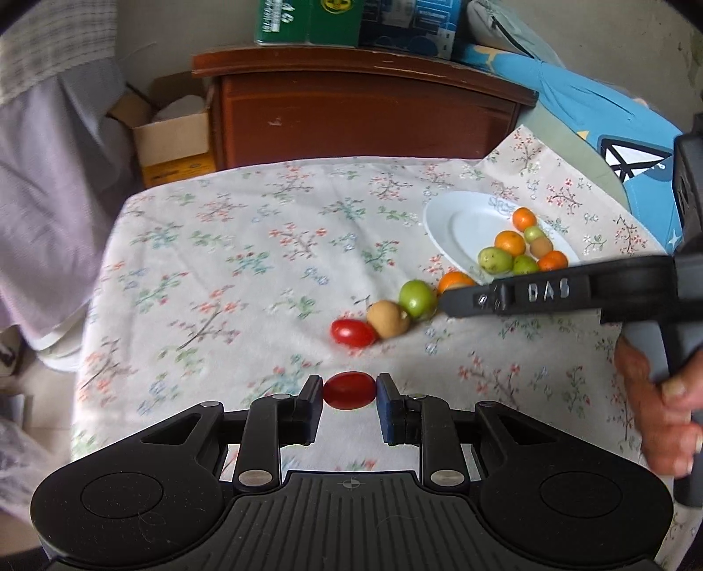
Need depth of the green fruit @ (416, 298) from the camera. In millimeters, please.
About 242 mm
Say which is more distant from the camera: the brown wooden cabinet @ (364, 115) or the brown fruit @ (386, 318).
The brown wooden cabinet
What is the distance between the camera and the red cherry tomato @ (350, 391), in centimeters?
About 14.4 cm
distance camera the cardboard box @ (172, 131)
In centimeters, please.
About 40.2 cm
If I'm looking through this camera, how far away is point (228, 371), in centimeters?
About 20.5 cm
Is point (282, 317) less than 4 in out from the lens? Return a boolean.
False
